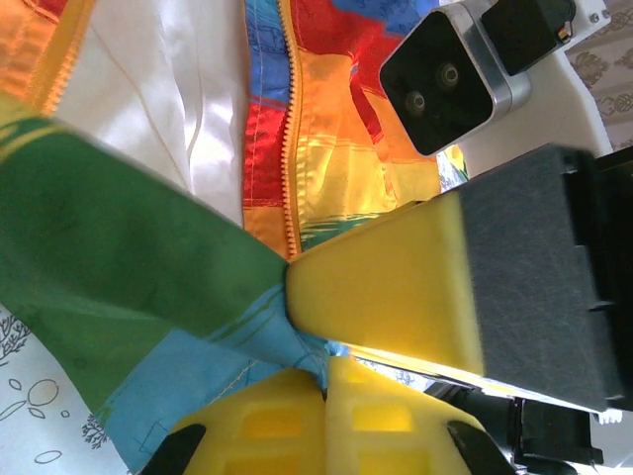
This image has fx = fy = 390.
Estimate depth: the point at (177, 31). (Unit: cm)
17.9 cm.
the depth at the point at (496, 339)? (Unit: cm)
6.7 cm.
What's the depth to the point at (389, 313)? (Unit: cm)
7.1 cm.
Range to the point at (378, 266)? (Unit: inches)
2.9 in.
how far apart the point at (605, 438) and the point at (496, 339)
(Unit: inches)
16.4 in.
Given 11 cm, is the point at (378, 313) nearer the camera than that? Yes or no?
Yes.
